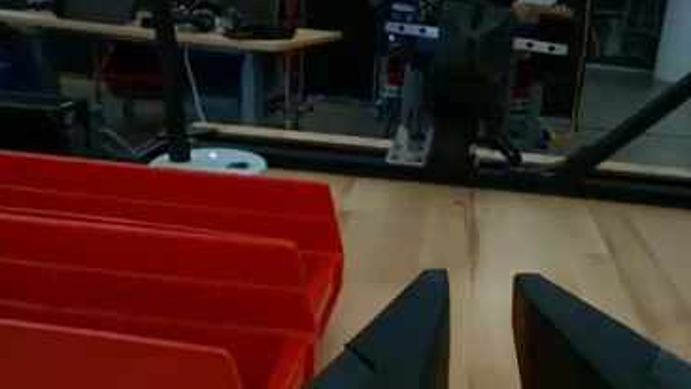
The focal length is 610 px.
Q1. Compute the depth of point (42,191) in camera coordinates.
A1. Approx. 0.469m

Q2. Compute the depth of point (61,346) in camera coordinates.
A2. Approx. 0.257m

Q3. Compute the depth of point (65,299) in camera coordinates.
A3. Approx. 0.372m

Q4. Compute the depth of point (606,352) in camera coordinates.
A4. Approx. 0.070m

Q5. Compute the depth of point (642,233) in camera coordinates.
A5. Approx. 0.626m

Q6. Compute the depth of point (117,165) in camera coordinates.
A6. Approx. 0.455m

